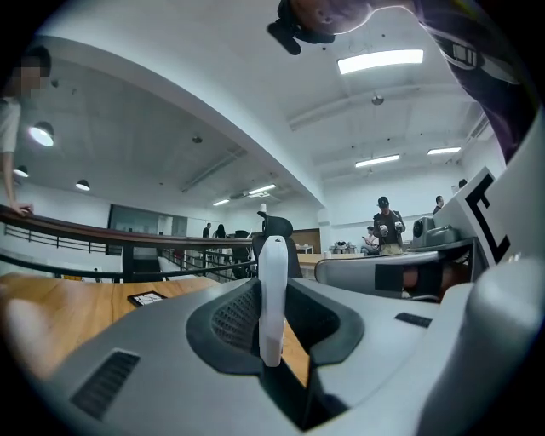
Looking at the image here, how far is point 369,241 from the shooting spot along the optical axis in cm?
351.9

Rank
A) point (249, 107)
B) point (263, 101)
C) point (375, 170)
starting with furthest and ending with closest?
point (375, 170), point (263, 101), point (249, 107)

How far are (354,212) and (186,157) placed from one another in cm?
597.6

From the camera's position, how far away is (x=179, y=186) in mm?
5040

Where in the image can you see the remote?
(271, 294)

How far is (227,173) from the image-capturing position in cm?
449.6

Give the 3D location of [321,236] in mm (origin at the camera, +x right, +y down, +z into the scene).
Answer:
(1871, 783, 4690)

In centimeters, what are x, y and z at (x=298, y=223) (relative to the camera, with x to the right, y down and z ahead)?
(111.7, 33.1, 541.9)

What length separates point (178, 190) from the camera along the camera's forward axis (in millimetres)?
4998

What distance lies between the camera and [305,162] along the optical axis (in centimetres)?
330.0

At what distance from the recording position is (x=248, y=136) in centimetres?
145.9

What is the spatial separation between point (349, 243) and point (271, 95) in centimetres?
424.3

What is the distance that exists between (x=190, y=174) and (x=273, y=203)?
3.80m

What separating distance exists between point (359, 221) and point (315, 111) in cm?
378.6

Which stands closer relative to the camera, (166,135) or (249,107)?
(249,107)

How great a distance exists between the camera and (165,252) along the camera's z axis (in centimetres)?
490.7

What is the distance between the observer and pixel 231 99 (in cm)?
124.2

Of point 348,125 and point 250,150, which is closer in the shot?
point 250,150
